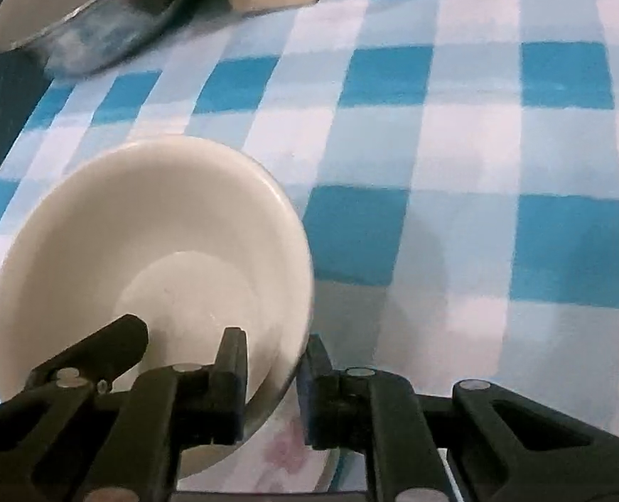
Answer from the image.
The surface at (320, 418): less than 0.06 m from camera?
No.
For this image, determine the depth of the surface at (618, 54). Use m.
It's roughly 0.253 m from the lens.
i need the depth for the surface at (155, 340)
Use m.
About 0.177 m from the camera.
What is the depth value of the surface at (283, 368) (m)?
Somewhere near 0.124 m.
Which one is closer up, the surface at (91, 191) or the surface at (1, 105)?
The nearer one is the surface at (91, 191).
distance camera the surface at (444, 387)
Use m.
Approximately 0.204 m.
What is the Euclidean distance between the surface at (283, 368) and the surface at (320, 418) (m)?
approx 0.029 m
